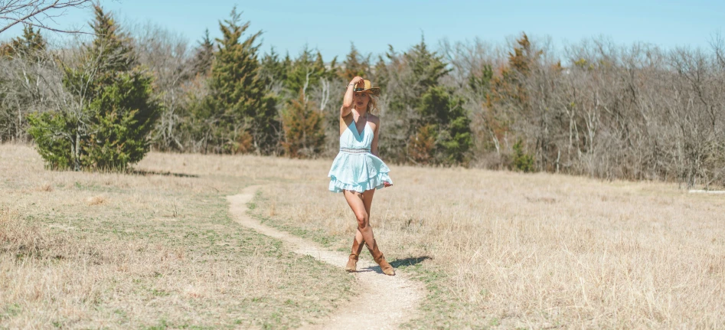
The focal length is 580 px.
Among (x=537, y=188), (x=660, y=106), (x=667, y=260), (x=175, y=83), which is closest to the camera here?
(x=667, y=260)

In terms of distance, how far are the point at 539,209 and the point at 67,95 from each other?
15830mm

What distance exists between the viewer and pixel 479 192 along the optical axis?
2108 centimetres

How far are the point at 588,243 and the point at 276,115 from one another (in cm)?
4061

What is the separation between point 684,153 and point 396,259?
69.4 feet

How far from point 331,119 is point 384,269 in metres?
40.7

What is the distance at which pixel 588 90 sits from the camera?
115 feet

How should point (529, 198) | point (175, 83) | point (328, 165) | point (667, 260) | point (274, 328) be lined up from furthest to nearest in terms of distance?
point (175, 83), point (328, 165), point (529, 198), point (667, 260), point (274, 328)

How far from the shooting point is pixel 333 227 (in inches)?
439

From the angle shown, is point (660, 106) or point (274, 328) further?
point (660, 106)

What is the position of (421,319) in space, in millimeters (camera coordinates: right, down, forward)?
(578, 1517, 5668)

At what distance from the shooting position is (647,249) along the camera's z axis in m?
9.34

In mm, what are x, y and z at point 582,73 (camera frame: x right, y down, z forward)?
(13793, -5747, 36156)

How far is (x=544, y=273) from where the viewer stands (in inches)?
265

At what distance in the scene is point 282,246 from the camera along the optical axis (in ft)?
31.2

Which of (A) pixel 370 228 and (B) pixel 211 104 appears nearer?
(A) pixel 370 228

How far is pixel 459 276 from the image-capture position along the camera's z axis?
6980mm

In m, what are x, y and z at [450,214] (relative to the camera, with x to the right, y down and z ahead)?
(2.05, 1.14, 13.43)

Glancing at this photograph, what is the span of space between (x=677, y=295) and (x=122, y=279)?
19.1ft

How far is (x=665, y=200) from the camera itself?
64.3ft

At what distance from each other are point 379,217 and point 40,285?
815 centimetres

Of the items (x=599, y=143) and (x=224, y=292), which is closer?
(x=224, y=292)

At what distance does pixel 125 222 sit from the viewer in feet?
35.5
